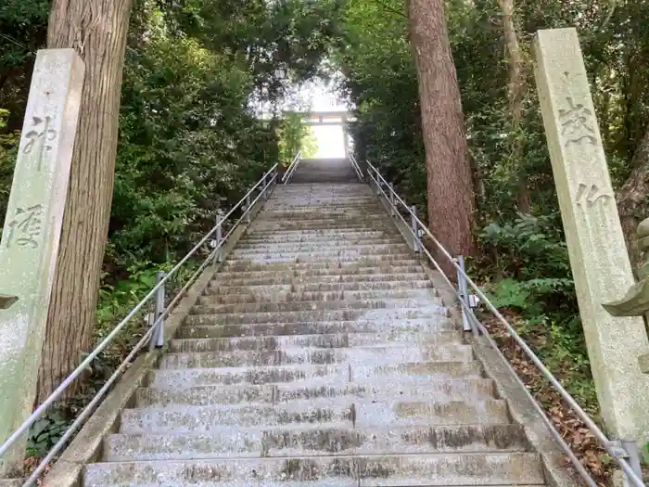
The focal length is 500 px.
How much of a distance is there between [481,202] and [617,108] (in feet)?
10.7

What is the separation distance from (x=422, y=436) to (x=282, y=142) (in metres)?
15.5

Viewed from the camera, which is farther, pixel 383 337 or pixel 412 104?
pixel 412 104

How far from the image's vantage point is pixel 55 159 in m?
3.39

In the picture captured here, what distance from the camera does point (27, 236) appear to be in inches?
128

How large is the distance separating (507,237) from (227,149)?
6.28 meters

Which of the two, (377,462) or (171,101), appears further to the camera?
(171,101)

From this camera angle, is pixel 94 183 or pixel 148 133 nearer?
pixel 94 183

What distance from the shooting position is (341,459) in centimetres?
301

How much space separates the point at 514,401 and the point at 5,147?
6.74 meters

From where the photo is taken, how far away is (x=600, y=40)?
7.60 meters

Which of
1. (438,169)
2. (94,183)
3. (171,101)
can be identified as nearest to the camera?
(94,183)

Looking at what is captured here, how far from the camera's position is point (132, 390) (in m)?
3.79

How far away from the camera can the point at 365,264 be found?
6629 millimetres

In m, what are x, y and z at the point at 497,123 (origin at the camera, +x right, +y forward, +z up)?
(2.55, 7.44, 1.77)

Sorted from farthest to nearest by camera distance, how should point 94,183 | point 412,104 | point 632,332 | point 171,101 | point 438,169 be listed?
point 412,104
point 171,101
point 438,169
point 94,183
point 632,332

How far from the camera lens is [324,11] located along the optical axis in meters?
14.8

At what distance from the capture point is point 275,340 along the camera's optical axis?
4.57 m

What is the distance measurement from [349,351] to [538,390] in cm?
149

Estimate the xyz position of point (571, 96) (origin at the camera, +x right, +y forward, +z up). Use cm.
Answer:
(167, 341, 99)

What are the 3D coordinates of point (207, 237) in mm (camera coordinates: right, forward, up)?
(-1383, 5941, 77)

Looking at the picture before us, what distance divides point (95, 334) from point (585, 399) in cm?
426

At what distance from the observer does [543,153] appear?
6395 mm
